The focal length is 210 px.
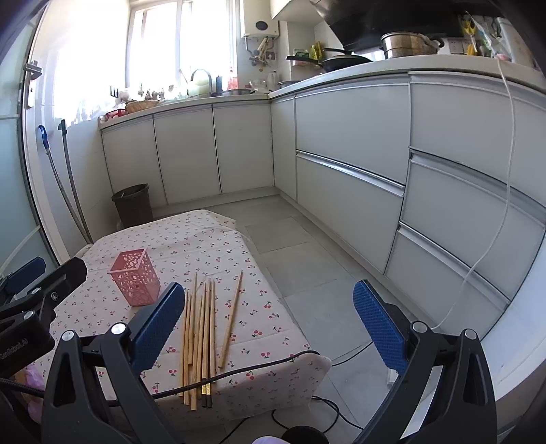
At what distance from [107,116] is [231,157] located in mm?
1005

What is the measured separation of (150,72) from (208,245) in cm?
195.2

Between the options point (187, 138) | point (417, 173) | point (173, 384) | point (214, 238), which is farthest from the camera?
point (187, 138)

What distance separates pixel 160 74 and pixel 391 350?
2264mm

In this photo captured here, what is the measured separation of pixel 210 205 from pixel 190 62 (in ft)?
4.671

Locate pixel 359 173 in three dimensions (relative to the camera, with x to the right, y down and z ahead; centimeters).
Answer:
(31.9, -18.7, 68.7)

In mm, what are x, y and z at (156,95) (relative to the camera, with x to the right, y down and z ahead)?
(-1031, -1195, 1446)

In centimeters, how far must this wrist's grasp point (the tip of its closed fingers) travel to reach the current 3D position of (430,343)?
9.8

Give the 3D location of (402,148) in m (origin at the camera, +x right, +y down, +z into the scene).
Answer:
(0.370, -0.215, 0.470)

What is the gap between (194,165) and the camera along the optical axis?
4.347ft

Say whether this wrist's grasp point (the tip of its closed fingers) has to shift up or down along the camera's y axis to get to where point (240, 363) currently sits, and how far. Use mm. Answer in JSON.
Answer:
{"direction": "down", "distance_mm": 173}

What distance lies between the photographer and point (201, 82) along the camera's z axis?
1.387 meters

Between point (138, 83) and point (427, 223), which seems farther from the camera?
point (138, 83)

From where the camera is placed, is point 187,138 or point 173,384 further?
point 187,138

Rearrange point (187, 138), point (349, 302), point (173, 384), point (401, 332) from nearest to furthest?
point (401, 332) → point (173, 384) → point (349, 302) → point (187, 138)

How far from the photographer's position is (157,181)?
1280 millimetres

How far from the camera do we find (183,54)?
54.20 inches

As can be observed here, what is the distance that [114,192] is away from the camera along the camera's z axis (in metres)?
1.184

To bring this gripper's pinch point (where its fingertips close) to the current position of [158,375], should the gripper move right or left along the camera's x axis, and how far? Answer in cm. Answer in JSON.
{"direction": "left", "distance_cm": 17.6}

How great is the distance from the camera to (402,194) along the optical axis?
51.5 centimetres

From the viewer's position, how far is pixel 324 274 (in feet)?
2.694

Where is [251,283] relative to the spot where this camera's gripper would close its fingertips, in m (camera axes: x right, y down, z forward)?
(-0.040, 0.085, 0.304)

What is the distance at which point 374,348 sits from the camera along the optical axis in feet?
1.612

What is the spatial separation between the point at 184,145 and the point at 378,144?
3.821 feet

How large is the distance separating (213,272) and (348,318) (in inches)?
18.23

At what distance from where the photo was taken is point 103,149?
40.54 inches

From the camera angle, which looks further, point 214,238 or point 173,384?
point 214,238
